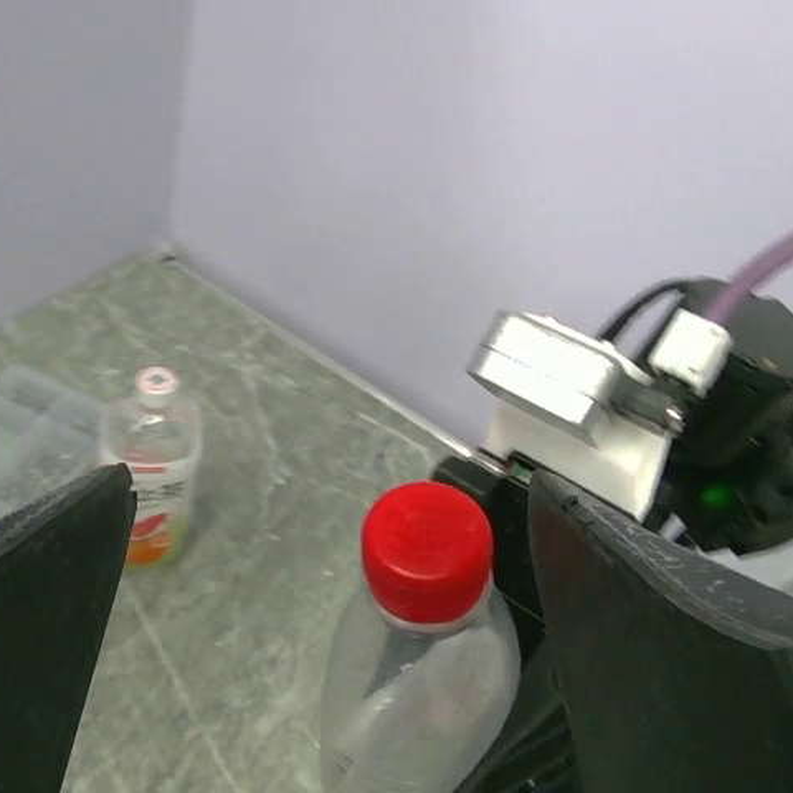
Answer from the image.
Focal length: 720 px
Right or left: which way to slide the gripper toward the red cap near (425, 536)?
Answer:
Right
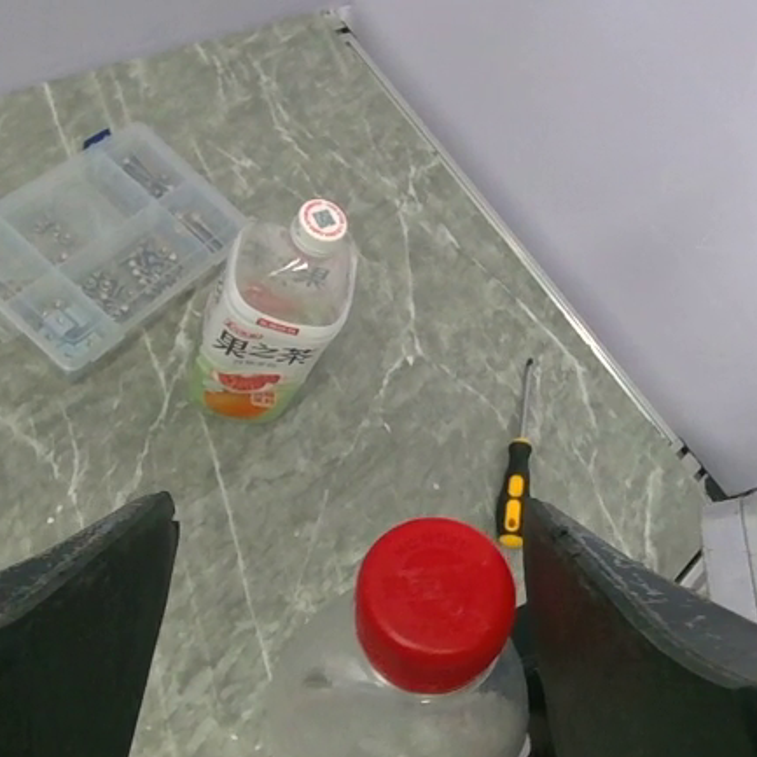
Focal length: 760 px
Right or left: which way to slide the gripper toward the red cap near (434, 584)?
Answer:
Right
